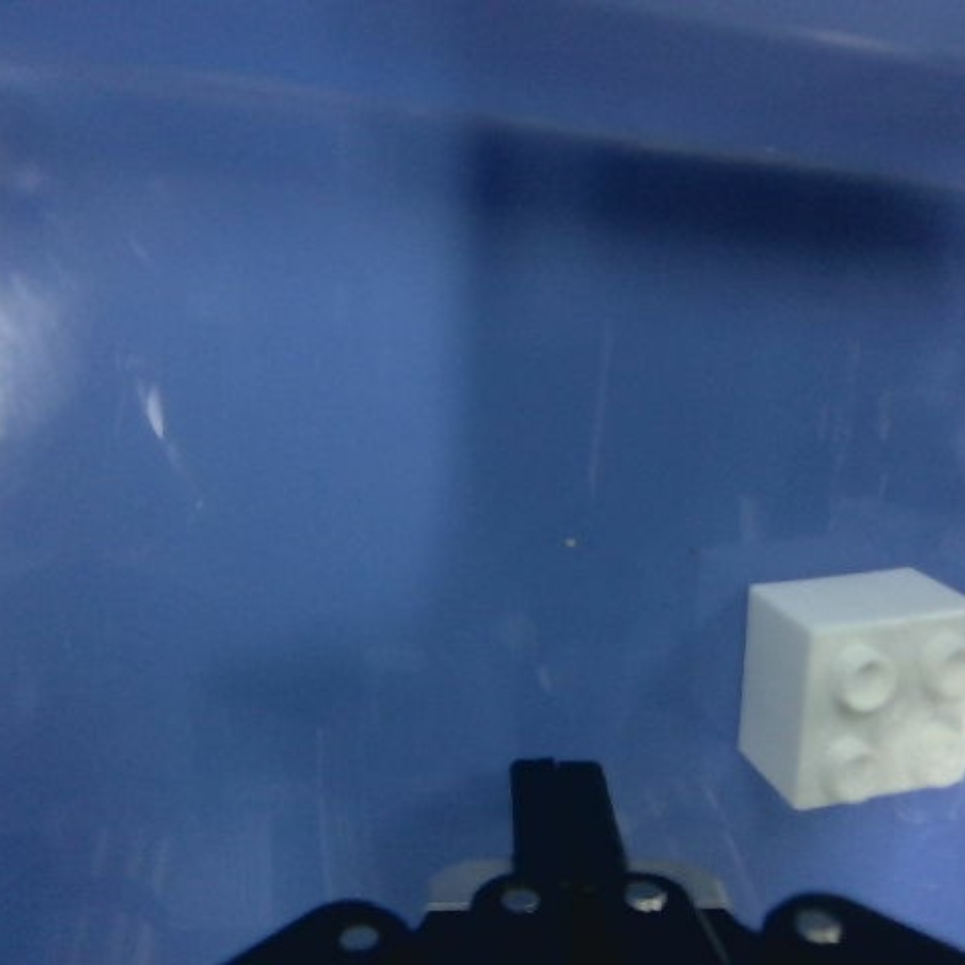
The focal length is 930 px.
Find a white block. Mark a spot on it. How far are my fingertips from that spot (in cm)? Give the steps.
Where the fingertips would meet: at (554, 820), depth ≈ 16.0 cm
White block: at (863, 662), depth ≈ 14.1 cm
Ahead = object depth - fingertip depth = 14.1 - 16.0 = -1.9 cm
Right of the fingertips ≈ 4.5 cm
Down from the fingertips ≈ -3.1 cm
Distance = √(ahead² + right² + down²) = √((-1.9)² + 4.5² + (-3.1)²) = 5.8 cm
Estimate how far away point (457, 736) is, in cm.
15.3
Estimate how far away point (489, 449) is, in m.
0.141
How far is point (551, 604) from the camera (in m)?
0.151
